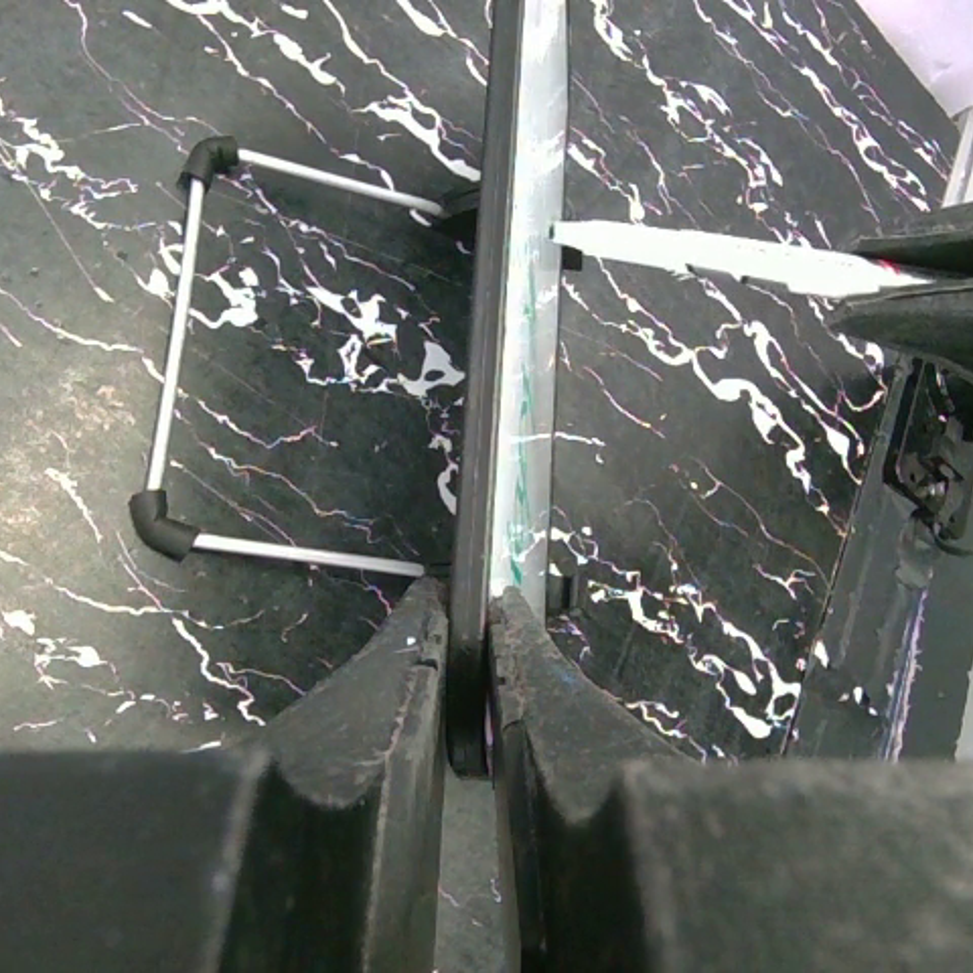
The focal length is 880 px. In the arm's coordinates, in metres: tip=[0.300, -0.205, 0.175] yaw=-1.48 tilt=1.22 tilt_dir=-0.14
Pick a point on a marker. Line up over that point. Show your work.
Marker: at (692, 252)
Going straight down, the gripper lands at: (204, 666)
Gap right in the image ≈ 0.058 m
Gap up in the image ≈ 0.084 m
Image right, in the arm's axes = (cos(yaw), sin(yaw)) = (cos(-1.48), sin(-1.48)) = (0.091, -0.996)
Image up, in the arm's axes = (-sin(yaw), cos(yaw)) = (0.996, 0.091)
Move = gap right · image right + gap up · image up = 0.058 · (0.091, -0.996) + 0.084 · (0.996, 0.091) = (0.089, -0.050) m
Target = tip + move = (0.300, -0.205) + (0.089, -0.050) = (0.389, -0.255) m
Length of the move = √(0.089² + (-0.050)²) = 0.102 m
Lined up already (within 0.02 m)? 0.102 ≥ 0.02, so no
